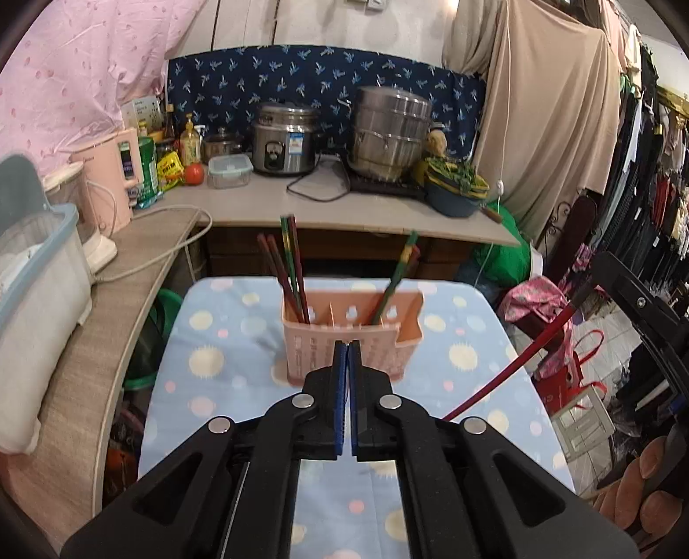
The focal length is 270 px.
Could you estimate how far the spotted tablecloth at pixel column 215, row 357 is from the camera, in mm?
399

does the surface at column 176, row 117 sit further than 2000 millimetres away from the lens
No

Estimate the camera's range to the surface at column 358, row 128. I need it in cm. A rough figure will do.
80

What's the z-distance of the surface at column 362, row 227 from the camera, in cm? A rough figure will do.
73

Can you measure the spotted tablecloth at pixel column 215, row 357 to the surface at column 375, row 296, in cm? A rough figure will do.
28

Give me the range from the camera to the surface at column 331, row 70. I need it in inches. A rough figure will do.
34

